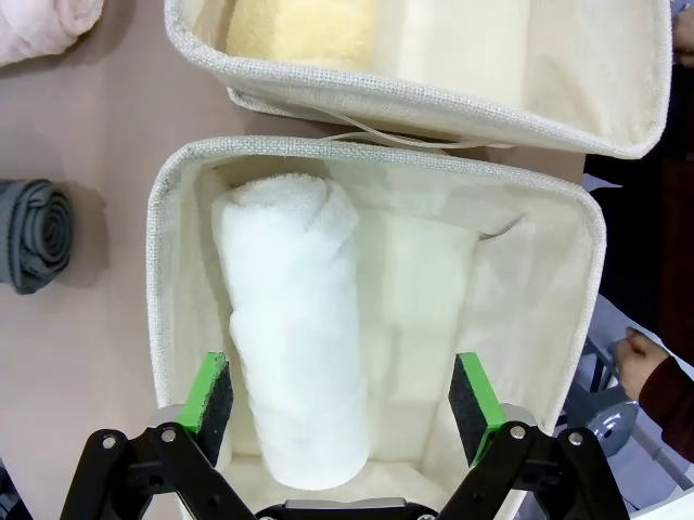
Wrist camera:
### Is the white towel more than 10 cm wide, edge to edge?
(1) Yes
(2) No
(2) No

